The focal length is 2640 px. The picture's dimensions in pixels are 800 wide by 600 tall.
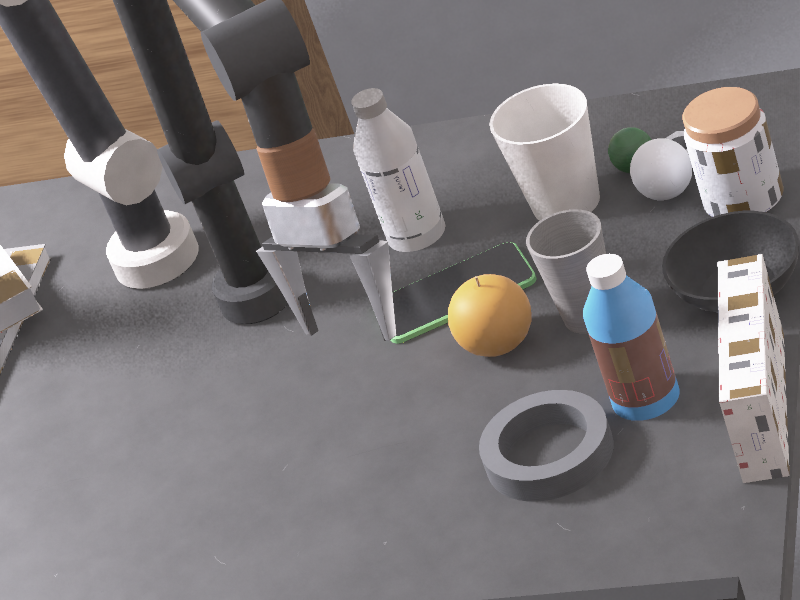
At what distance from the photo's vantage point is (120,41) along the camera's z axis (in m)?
3.41

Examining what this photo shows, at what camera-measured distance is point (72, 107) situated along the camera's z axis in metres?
2.44

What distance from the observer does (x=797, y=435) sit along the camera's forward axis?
7.043ft

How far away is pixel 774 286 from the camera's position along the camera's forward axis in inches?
87.90

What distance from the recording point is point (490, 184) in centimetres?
252.8

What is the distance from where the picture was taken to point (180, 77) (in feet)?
7.51

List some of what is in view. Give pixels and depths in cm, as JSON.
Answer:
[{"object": "box", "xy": [752, 369], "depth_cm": 207.0}, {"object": "bottle", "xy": [395, 175], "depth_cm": 242.8}]

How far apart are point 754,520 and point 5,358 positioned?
0.82 m

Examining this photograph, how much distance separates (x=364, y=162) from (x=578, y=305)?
268mm

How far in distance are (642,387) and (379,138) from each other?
0.39m

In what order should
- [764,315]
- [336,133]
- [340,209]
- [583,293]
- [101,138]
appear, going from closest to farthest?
1. [340,209]
2. [764,315]
3. [583,293]
4. [101,138]
5. [336,133]

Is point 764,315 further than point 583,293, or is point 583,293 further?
point 583,293

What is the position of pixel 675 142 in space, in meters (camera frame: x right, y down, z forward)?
(0.251, -0.144, 2.408)

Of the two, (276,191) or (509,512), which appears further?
(509,512)

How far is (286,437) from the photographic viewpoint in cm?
232.0

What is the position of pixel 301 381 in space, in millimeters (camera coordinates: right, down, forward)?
(-89, 73, 2376)

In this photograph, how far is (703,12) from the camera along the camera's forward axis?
160.45 inches

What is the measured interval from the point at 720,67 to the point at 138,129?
0.95 m
